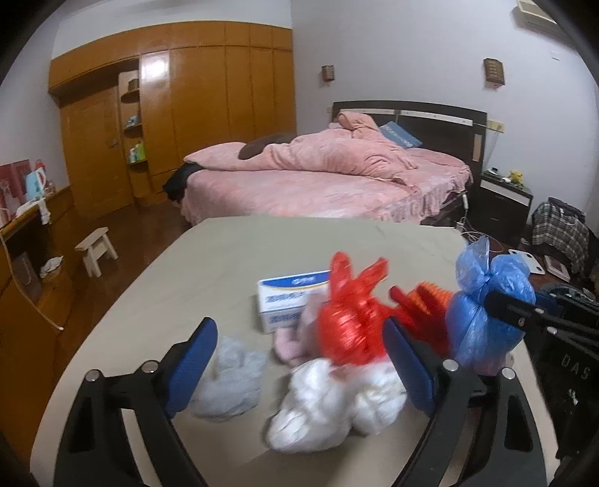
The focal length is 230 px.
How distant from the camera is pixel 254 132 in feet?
9.729

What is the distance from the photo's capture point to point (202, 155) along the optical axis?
150.0 centimetres

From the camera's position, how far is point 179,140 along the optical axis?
2363mm

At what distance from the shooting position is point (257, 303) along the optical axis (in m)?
0.274

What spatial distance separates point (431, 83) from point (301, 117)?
83.92 inches

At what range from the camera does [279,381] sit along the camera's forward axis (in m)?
0.184

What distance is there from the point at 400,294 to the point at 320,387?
138 mm

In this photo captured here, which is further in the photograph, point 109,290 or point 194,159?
point 194,159

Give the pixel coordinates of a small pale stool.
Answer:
[96, 252]

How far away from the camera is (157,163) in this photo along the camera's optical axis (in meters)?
2.316

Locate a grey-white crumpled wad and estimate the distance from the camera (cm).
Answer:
[230,382], 14.6 cm

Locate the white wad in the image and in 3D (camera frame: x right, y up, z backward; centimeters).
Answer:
(326, 397), at (1.7, -9.3, -12.9)

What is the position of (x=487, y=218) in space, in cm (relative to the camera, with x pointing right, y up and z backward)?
(153.0, 29.8, -138.6)

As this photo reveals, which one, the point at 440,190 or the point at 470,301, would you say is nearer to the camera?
the point at 470,301

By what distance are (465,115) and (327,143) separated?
161.8 cm

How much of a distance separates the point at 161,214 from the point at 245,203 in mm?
1947

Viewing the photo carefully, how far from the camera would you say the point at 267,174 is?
3.591 ft

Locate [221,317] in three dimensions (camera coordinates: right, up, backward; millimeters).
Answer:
(-92, -73, -253)

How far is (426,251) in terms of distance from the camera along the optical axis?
351 millimetres

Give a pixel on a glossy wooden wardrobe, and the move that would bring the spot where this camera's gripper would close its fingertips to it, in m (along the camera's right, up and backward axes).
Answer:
[210,94], offset (-1.170, 2.142, -2.165)

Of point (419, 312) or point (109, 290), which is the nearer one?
point (419, 312)
